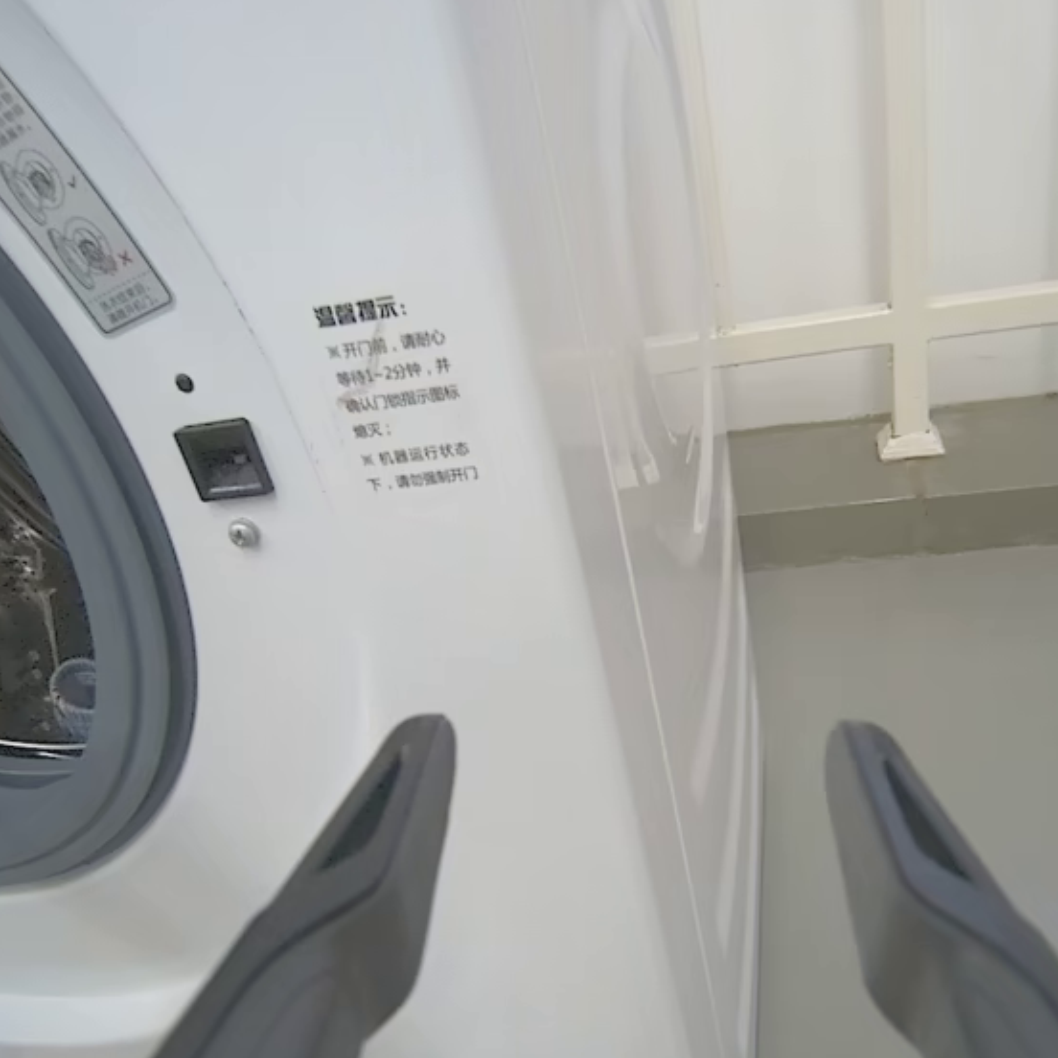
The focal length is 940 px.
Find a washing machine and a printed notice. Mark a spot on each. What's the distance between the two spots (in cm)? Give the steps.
Washing machine: at (45, 273), depth ≈ 22.9 cm
Printed notice: at (403, 413), depth ≈ 21.5 cm
Gap in the image plane ≈ 10.0 cm
Depth gap = 22.9 - 21.5 = 1.4 cm
Total distance = √(gap in the image plane² + depth gap²) = √(10.0² + 1.4²) = 10.1 cm
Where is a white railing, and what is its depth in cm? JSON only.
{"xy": [777, 336], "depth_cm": 95.4}
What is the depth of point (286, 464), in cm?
24.6
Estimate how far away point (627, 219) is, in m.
0.315
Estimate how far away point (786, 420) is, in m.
1.100
